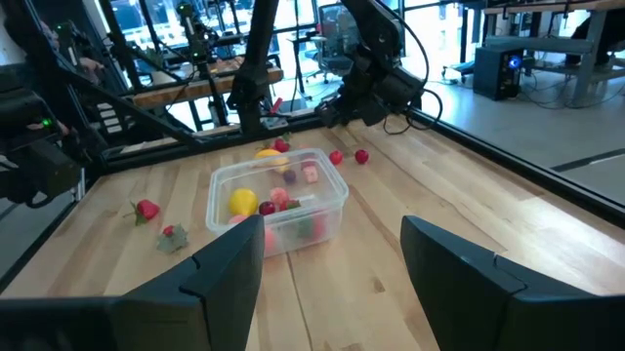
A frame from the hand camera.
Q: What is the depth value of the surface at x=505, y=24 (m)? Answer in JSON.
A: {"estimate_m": 3.320}
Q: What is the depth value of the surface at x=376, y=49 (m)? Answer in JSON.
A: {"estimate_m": 0.541}
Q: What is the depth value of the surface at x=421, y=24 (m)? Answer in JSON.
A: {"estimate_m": 3.904}
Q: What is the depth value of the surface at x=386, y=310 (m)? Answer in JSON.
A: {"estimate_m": 0.295}
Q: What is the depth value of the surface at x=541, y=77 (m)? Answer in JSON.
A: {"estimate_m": 3.472}
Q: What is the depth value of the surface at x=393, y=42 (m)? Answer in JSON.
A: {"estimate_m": 0.529}
